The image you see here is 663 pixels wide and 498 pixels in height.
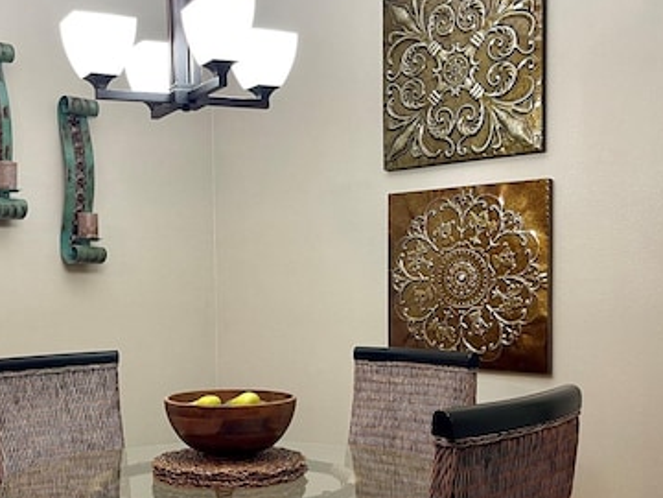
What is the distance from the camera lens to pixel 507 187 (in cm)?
298

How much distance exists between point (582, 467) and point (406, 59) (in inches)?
58.9

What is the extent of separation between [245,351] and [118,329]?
0.57 metres

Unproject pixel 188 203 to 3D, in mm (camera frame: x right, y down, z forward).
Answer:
(-613, -193, 3848)

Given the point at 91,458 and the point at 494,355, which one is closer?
the point at 91,458

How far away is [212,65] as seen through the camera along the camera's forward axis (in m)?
1.96

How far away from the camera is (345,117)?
3475mm

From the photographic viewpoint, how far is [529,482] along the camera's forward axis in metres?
1.51

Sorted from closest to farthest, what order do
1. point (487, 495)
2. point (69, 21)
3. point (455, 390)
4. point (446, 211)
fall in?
point (487, 495), point (69, 21), point (455, 390), point (446, 211)

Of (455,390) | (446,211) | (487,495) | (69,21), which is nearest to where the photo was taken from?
(487,495)

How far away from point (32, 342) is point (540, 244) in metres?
1.81

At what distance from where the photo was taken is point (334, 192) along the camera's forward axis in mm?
3506

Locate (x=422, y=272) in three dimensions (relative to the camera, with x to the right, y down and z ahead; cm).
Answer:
(31, 8, 318)

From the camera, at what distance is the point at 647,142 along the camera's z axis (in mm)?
2716

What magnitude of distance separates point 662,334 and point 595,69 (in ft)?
2.68

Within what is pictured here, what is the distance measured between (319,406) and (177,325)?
710 millimetres

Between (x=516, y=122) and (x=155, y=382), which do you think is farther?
(x=155, y=382)

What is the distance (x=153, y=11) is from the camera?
3744mm

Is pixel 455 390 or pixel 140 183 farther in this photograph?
pixel 140 183

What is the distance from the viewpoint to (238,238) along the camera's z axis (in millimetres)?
3847

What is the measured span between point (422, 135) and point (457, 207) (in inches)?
11.5

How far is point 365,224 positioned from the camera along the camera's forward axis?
11.2 ft

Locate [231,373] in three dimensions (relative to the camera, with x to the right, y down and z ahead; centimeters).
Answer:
(-44, 54, 387)
